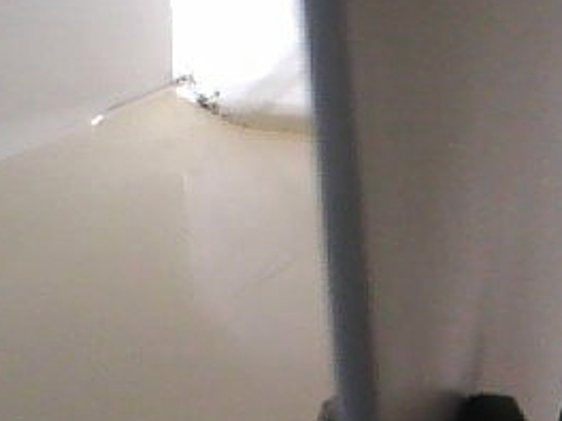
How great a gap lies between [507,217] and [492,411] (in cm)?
4.9

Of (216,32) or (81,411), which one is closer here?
(81,411)

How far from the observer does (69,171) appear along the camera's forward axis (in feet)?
1.575

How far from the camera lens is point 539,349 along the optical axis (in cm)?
20.0

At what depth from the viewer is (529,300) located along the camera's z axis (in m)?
0.184

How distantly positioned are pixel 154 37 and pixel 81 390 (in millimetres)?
280

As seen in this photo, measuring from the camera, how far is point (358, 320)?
86 millimetres

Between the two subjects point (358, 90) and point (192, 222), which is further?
point (192, 222)

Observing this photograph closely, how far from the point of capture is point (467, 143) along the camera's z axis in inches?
4.56

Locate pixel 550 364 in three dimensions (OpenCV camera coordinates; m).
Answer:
(0.058, 0.033, 0.222)

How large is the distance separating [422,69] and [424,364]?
3.0 cm

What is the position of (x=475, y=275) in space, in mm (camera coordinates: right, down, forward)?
(25, 8, 132)

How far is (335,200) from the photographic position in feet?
0.266

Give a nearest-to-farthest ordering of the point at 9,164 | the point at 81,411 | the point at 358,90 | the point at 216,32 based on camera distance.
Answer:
1. the point at 358,90
2. the point at 81,411
3. the point at 9,164
4. the point at 216,32

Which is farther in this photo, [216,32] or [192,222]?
[216,32]

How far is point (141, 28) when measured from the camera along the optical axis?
56.0 centimetres

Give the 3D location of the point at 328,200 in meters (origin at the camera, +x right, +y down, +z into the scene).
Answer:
(0.004, -0.001, 0.081)

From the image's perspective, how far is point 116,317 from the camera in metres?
0.394

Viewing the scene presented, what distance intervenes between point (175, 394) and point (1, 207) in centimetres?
12.9

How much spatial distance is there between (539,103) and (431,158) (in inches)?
2.77

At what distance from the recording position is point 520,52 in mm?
143

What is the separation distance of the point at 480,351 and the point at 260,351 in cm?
26.1

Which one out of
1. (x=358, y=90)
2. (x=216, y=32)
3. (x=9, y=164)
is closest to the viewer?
(x=358, y=90)
